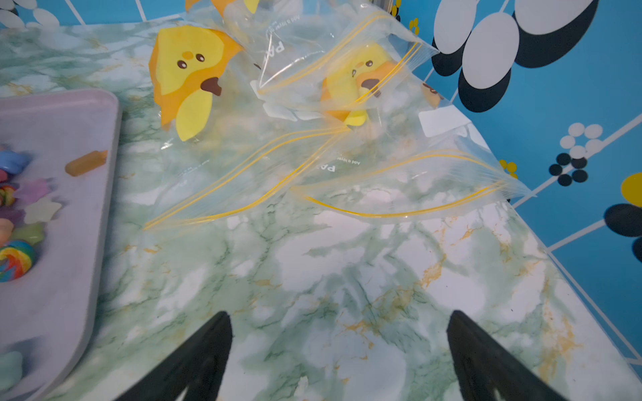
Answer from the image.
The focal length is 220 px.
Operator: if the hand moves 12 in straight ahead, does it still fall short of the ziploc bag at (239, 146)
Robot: no
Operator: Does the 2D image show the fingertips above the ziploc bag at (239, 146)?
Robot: No.
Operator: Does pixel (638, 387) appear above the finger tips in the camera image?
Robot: No.
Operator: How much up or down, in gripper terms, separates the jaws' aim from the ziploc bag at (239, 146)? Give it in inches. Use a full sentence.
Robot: In the tool frame, the ziploc bag at (239, 146)'s up/down displacement from the approach line is 1.0 in up.
